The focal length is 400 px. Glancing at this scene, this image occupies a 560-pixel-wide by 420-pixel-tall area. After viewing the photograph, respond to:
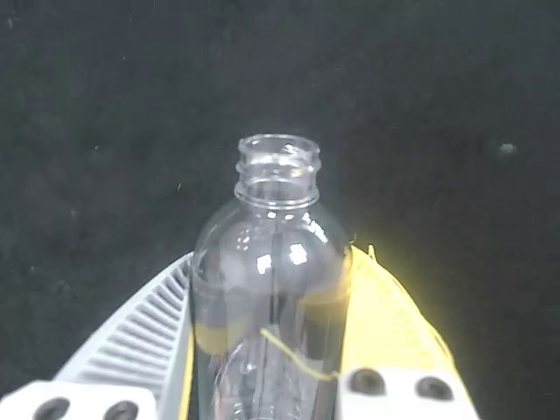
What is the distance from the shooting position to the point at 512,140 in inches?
9.74

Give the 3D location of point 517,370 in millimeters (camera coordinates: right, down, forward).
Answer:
(148, 99, 237)

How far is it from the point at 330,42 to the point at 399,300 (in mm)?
172

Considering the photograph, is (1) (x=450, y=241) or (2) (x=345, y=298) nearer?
(2) (x=345, y=298)

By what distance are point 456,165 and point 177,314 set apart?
19.7cm

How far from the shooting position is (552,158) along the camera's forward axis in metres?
0.255

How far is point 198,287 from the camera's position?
0.109m

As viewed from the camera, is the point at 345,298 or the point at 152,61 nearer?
the point at 345,298

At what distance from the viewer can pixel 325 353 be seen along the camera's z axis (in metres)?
0.104

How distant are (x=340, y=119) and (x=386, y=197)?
0.168ft

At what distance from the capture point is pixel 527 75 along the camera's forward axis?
0.253m

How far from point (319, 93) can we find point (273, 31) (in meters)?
0.043

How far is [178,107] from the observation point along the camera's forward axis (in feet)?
0.671

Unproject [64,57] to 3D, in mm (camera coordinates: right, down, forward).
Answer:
(-101, -72, 195)

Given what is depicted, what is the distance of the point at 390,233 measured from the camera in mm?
225

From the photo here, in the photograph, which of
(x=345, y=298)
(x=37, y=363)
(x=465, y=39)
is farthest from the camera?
(x=465, y=39)

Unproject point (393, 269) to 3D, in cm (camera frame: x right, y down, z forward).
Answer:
(6.9, 3.6, 22.2)

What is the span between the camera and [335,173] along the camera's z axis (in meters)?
0.221

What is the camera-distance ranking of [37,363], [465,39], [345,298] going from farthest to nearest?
[465,39]
[37,363]
[345,298]

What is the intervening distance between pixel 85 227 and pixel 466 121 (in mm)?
222

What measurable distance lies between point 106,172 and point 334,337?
0.142 metres

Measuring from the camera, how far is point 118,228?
0.634ft
